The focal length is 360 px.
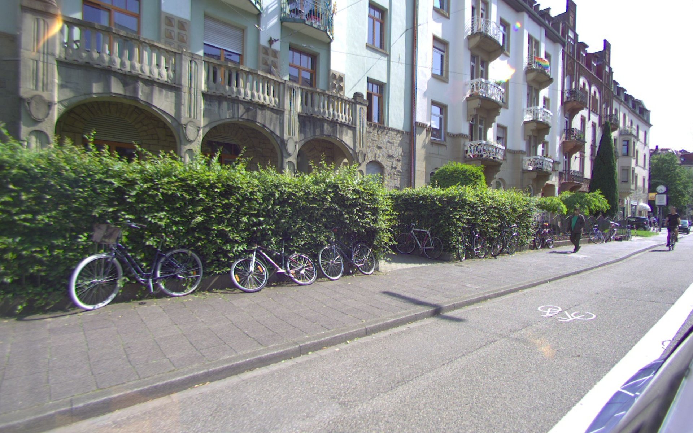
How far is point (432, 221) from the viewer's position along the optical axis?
10.9m

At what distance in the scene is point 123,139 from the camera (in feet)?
32.9

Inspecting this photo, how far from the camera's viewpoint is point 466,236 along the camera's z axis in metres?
10.6

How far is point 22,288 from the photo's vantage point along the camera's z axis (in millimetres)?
4480

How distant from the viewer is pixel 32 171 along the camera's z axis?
4.50 m

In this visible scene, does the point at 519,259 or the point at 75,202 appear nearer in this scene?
the point at 75,202

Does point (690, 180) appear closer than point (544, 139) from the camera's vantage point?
No

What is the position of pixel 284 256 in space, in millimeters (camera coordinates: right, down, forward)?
(-1066, 788, 6670)

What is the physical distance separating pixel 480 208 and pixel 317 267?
20.9 feet

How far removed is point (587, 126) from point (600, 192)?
17821 mm

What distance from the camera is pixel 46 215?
465cm

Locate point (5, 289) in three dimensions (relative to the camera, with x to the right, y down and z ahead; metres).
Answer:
(-4.13, 0.91, 4.40)

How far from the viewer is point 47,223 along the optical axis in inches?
182

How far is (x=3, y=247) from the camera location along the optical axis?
444 centimetres

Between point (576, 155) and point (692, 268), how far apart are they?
2692 cm

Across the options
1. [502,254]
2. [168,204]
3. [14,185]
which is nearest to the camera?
[14,185]

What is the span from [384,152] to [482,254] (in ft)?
24.5

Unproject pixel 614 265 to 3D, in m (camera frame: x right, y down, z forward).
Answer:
(8.32, 1.57, 10.94)

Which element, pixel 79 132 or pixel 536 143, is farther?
pixel 536 143

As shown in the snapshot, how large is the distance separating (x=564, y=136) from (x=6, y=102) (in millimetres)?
36306

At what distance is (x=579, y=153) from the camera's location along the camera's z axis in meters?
34.1

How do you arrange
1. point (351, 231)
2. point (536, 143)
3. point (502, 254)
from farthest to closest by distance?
point (536, 143)
point (502, 254)
point (351, 231)

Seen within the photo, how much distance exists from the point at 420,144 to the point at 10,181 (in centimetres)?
1661
